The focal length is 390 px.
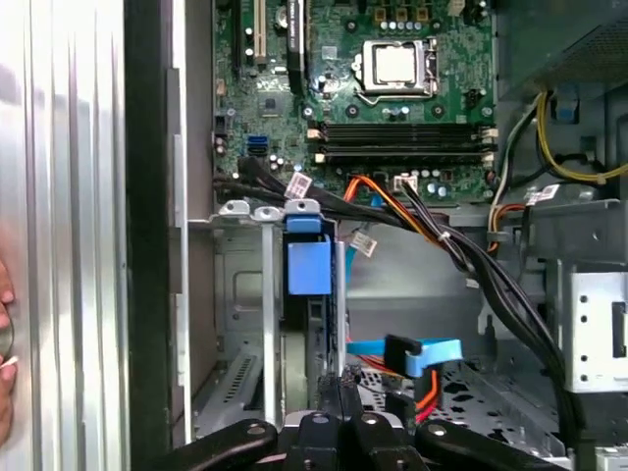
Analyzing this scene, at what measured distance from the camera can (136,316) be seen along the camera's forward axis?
0.178 meters

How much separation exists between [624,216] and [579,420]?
114 millimetres

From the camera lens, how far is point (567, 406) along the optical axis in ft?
0.711

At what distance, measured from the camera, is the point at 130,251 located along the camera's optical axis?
17.8 centimetres

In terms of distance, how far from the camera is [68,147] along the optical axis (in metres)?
0.351

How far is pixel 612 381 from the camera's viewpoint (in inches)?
7.69

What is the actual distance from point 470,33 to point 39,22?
0.389 m

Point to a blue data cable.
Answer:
(422,354)

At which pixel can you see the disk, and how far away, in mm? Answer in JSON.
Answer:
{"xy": [311, 325], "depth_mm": 202}

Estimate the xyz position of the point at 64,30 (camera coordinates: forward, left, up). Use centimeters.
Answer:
(35.1, 22.9, 19.1)

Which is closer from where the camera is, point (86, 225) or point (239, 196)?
point (239, 196)

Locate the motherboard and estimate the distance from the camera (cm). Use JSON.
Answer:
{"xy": [392, 109], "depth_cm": 33.3}

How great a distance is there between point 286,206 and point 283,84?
0.184m

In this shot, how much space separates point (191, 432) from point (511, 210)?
0.921 ft

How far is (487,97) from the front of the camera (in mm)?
340

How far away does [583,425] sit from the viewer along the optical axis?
0.212m

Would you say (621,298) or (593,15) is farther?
(593,15)

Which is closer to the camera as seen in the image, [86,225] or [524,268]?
[524,268]

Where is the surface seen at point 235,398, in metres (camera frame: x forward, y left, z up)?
(0.246, 0.050, -0.101)

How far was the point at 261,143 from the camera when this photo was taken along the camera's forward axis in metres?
0.327
